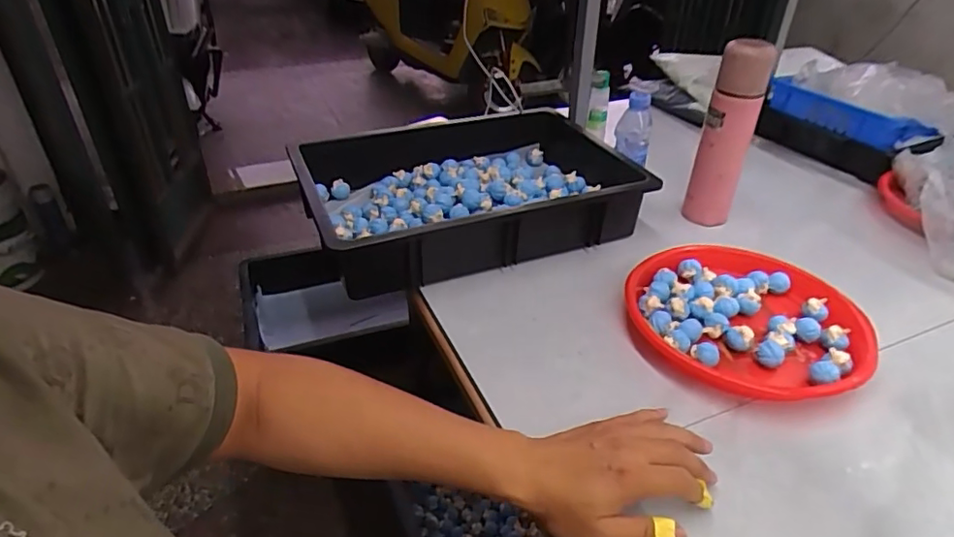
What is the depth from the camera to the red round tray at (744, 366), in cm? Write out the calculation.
Edges: (623, 282), (877, 366)
Physical size parallel to the image plane ~ 30.5 cm
Apparent size = sqrt((877 - 623)**2 + (366 - 282)**2) = 268 px
Focal length ~ 570 px
Distance from the camera = focal length * physical size / apparent size = 570 * 30.5 / 268 = 64.9 cm
